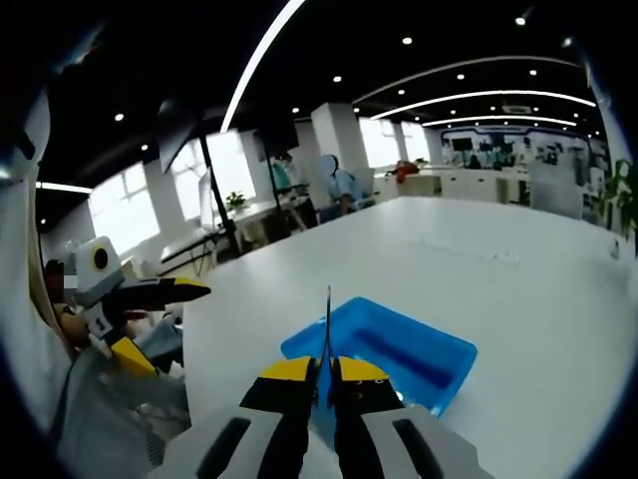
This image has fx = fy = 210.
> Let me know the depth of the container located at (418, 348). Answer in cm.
19.6 cm
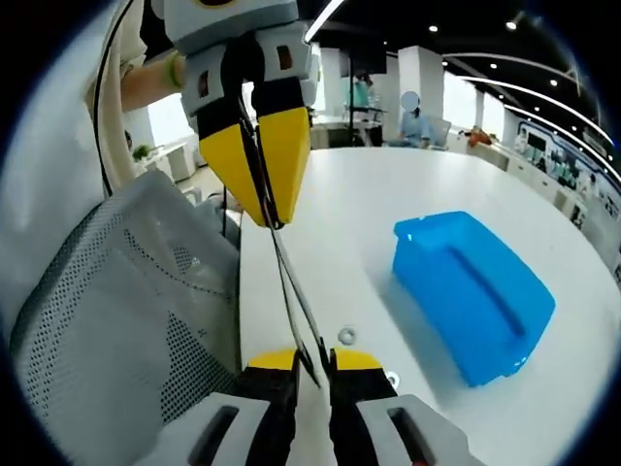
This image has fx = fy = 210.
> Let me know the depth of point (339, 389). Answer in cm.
6.2 cm
